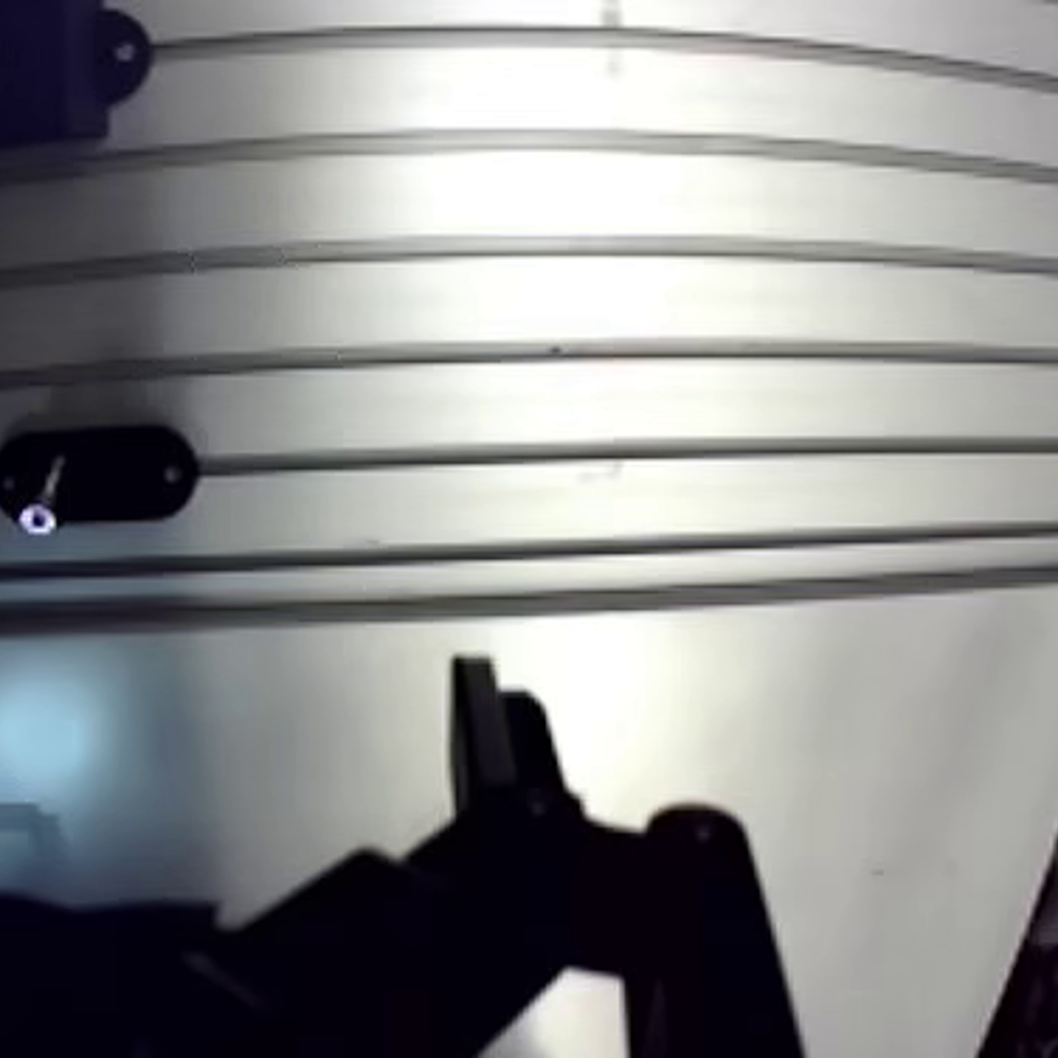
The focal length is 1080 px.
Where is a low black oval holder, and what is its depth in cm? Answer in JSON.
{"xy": [108, 471], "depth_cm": 50.6}
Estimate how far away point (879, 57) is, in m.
0.450
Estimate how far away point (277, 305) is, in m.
0.490
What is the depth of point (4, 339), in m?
0.493
